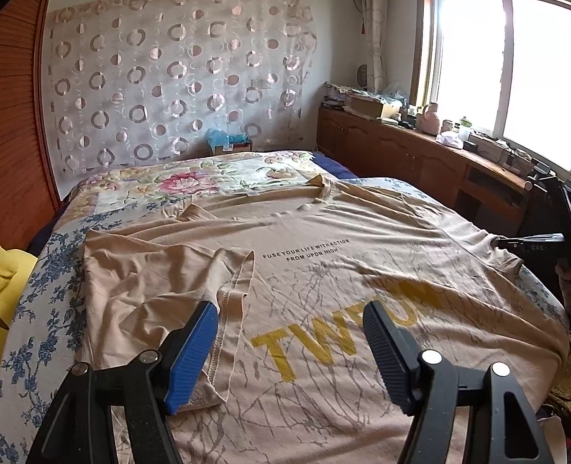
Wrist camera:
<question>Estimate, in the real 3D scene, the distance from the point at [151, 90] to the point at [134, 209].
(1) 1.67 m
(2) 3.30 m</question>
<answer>1</answer>
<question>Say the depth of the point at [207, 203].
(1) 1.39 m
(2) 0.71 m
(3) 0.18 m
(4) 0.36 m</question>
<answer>4</answer>
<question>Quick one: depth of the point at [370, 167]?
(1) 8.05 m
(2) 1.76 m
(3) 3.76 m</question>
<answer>2</answer>
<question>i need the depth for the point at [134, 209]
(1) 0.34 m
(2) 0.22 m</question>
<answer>1</answer>
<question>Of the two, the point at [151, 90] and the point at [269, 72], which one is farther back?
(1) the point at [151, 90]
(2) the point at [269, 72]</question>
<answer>2</answer>
